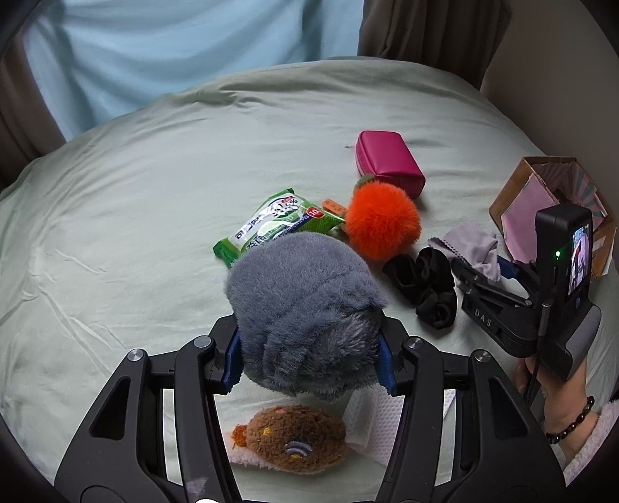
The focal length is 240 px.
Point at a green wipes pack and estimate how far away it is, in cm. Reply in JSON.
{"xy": [270, 228], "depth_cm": 20.2}
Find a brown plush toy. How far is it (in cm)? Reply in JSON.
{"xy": [298, 437], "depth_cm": 10.9}
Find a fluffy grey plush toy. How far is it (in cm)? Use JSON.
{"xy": [305, 293], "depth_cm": 9.1}
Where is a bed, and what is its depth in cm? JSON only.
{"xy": [115, 231], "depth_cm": 23.6}
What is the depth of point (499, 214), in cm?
24.9
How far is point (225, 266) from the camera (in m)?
0.220
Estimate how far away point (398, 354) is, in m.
0.075
